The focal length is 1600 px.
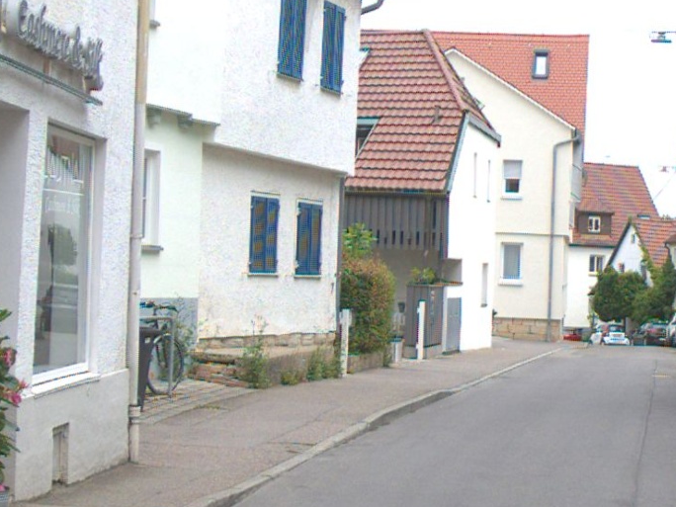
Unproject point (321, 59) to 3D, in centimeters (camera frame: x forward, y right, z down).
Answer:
(2470, -24, -285)

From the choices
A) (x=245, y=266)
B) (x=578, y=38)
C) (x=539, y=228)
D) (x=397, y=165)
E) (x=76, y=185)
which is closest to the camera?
(x=76, y=185)

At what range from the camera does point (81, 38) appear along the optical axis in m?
10.4

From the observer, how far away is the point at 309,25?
79.1 feet

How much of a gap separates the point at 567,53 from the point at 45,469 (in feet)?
187

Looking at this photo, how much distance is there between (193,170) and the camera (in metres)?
21.5

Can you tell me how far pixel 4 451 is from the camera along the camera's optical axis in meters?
8.70

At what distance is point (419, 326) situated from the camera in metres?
36.7

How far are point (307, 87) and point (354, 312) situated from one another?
18.3 feet

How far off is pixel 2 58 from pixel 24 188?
1.13m

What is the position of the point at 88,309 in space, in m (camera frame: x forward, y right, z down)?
(12.03, -1.84, 0.40)

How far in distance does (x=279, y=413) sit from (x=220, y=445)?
311 centimetres

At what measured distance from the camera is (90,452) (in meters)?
11.5

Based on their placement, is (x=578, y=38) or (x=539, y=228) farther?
(x=578, y=38)

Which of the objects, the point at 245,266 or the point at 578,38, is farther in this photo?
the point at 578,38

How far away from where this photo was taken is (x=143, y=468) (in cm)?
1279

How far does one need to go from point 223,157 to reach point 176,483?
10.8 meters

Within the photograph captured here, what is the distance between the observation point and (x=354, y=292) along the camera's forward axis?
28.8 meters

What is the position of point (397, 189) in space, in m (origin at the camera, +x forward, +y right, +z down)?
(39.15, 1.48, -1.51)

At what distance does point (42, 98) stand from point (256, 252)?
13.6 meters

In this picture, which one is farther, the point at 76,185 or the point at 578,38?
the point at 578,38

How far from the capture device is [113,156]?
39.5ft

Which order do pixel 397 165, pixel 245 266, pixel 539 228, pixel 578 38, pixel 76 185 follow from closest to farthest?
pixel 76 185 < pixel 245 266 < pixel 397 165 < pixel 539 228 < pixel 578 38
